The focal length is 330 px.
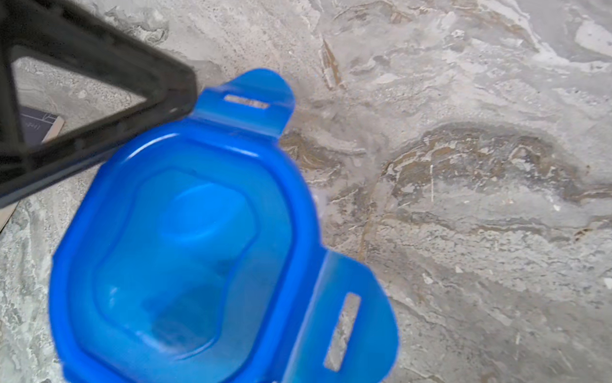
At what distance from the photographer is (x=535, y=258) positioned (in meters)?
0.214

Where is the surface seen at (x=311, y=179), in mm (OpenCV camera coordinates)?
(3, -8, 260)

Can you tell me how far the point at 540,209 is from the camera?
0.225 metres

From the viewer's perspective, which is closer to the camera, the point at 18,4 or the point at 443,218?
the point at 18,4

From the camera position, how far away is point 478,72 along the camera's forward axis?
0.889 feet

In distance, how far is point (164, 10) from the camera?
36.9 cm

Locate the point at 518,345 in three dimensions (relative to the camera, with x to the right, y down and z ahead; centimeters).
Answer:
(12.2, 8.4, 19.7)

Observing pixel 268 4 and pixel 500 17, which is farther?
pixel 268 4

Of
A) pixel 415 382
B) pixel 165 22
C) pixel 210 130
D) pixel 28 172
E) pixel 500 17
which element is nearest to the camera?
pixel 28 172

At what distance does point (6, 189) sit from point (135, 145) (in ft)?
0.150

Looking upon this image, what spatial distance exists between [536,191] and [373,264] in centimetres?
11.3

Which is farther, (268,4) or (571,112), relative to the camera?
(268,4)

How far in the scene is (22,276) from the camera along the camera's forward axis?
268 millimetres

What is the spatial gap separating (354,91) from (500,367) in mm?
207

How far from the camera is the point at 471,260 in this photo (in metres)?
0.219

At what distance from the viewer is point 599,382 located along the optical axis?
18.5 centimetres

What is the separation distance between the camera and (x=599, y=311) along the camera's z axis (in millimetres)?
198

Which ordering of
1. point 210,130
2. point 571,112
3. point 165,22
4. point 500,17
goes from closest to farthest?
point 210,130, point 571,112, point 500,17, point 165,22

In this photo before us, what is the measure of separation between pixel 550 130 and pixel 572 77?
42 millimetres

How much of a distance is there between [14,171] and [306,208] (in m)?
0.082

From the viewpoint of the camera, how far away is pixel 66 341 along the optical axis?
0.097m

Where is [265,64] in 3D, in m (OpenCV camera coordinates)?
(-0.040, -0.109, 0.313)

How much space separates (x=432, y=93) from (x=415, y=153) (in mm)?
51
